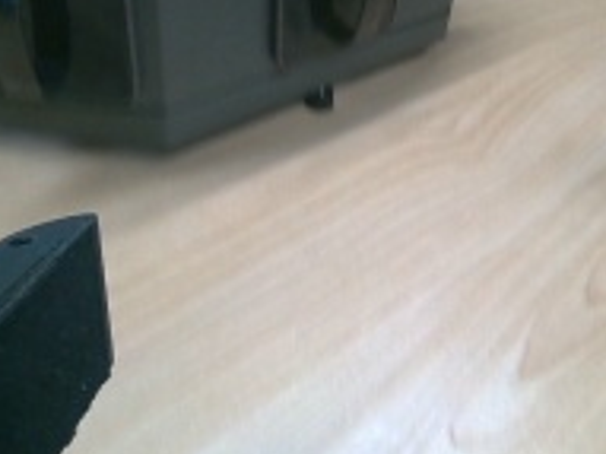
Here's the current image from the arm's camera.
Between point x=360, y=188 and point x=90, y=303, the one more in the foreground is point x=90, y=303.
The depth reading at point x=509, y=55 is 21.3 inches.
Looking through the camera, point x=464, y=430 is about 11.1 inches away.
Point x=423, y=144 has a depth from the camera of 17.1 inches.
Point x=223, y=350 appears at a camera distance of 12.0 inches.
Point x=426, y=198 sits 15.5 inches from the camera.
